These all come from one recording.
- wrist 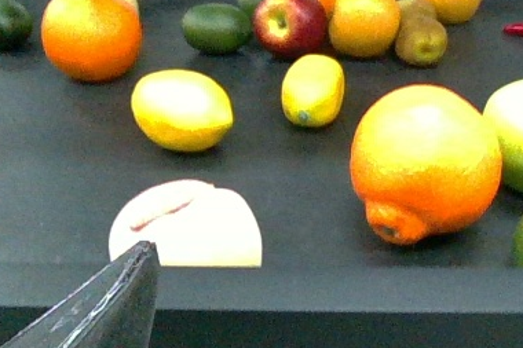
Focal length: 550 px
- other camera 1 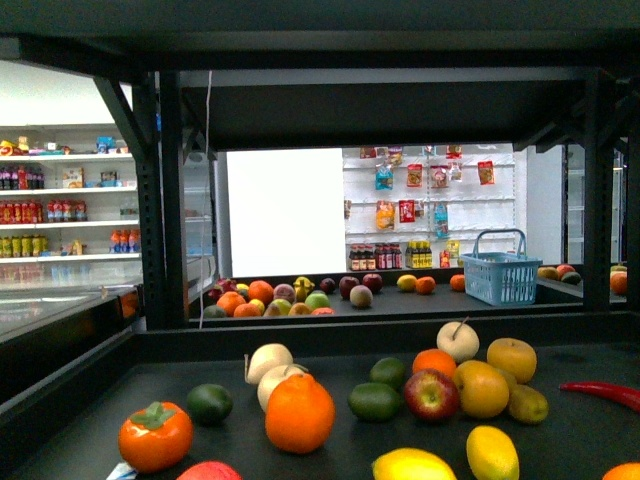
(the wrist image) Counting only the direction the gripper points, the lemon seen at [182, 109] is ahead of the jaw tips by 30.3cm.
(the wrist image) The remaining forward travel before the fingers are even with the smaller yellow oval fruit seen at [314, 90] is 35.2cm.
